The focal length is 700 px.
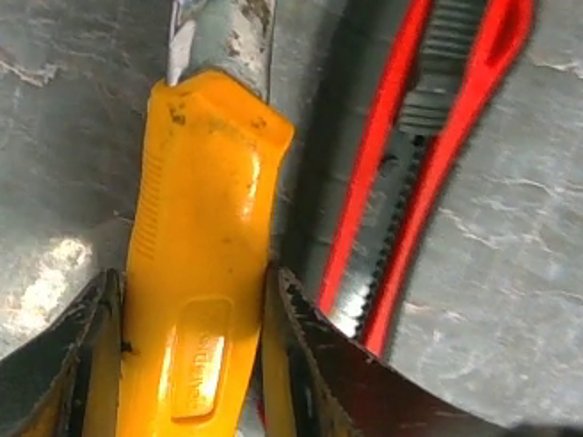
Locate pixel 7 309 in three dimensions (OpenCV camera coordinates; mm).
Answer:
(-67, 22, 158)

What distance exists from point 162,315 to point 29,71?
0.06 metres

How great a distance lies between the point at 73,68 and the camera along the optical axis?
13.8cm

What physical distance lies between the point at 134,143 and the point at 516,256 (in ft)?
0.39

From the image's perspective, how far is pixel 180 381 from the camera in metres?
0.14

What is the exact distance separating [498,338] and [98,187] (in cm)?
13.5

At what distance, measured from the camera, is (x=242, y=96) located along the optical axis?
12.5cm

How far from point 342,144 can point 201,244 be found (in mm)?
42

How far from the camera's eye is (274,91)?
0.16 meters

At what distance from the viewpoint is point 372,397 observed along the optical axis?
84mm

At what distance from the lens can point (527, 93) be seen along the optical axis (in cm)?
18.4

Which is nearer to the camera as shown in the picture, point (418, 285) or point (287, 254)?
point (287, 254)

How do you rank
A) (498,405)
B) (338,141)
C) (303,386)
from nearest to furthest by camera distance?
(303,386)
(338,141)
(498,405)

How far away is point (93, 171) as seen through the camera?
0.15m

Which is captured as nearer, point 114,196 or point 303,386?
point 303,386

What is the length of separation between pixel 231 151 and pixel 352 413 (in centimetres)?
6.1

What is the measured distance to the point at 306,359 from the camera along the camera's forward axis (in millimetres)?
97

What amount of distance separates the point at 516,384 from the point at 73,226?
15.7 cm

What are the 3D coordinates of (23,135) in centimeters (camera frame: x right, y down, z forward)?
(-5.6, -1.7, 14.1)

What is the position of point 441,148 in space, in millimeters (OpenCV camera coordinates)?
(33, -16, 161)

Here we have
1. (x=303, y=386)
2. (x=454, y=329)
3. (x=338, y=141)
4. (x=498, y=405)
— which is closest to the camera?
(x=303, y=386)

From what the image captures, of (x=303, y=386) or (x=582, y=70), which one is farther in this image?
(x=582, y=70)

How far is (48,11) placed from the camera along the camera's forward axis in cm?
13.1
